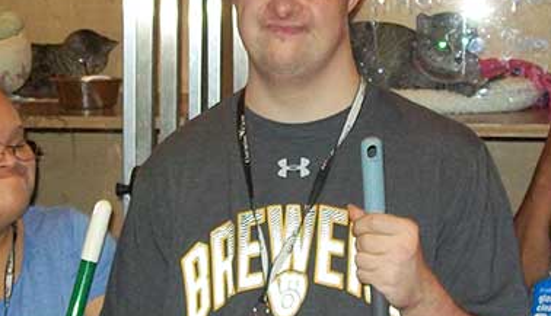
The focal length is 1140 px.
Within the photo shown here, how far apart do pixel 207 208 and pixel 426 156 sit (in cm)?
33

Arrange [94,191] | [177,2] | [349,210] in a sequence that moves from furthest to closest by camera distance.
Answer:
1. [94,191]
2. [177,2]
3. [349,210]

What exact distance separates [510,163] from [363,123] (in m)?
1.62

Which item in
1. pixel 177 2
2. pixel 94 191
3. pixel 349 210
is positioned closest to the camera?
pixel 349 210

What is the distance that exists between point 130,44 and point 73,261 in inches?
24.4

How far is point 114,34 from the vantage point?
113 inches

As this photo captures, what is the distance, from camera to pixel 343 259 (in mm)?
1637

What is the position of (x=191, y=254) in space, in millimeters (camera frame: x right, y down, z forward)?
(-123, 141, 1679)

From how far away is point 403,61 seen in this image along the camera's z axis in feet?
9.09

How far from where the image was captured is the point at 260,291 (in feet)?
5.39

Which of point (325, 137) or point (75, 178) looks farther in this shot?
point (75, 178)

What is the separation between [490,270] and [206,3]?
1.19 meters

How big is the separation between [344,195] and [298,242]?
0.09 metres

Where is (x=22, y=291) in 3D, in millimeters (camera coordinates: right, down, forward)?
(-474, 251, 2144)

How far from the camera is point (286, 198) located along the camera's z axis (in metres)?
1.66

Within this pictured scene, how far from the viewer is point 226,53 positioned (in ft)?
8.71

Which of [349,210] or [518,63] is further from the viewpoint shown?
[518,63]

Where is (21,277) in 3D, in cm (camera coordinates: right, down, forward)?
(-48, 23, 216)

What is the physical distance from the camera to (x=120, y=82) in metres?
2.80

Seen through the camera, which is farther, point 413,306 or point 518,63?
point 518,63

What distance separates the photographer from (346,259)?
164cm

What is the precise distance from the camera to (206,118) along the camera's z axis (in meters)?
1.79

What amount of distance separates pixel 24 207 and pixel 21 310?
19 centimetres
